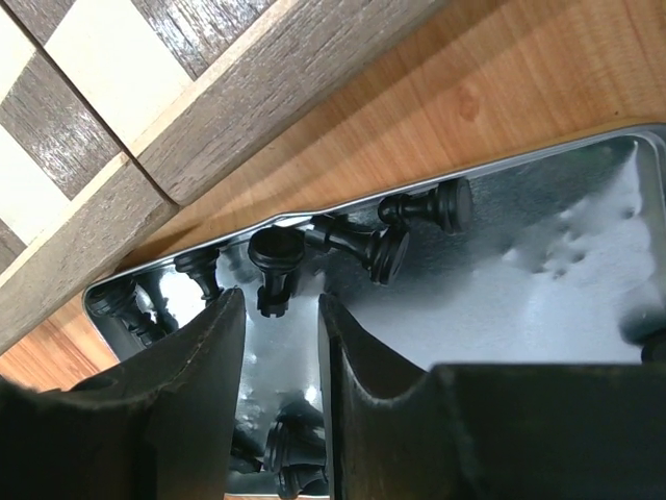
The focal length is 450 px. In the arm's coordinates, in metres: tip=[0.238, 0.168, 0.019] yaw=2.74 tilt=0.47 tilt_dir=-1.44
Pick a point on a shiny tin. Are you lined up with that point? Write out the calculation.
Shiny tin: pixel (538, 261)
Going straight down, the gripper lands at: (279, 301)
Offset right in the picture ~ 0.075 m
Offset up in the picture ~ 0.022 m
Picture right, in the arm's axes = (cos(yaw), sin(yaw)) = (cos(2.74), sin(2.74)) = (-0.920, 0.391)
Picture up, in the arm's axes = (-sin(yaw), cos(yaw)) = (-0.391, -0.920)
Move = offset right * picture right + offset up * picture up = 0.075 * (-0.920, 0.391) + 0.022 * (-0.391, -0.920) = (-0.078, 0.009) m
New position = tip + move = (0.238, 0.168) + (-0.078, 0.009) = (0.160, 0.177) m
Distance to move = sqrt((-0.078)**2 + 0.009**2) = 0.079 m
Lined up (within 0.02 m)? 0.079 >= 0.02, so no
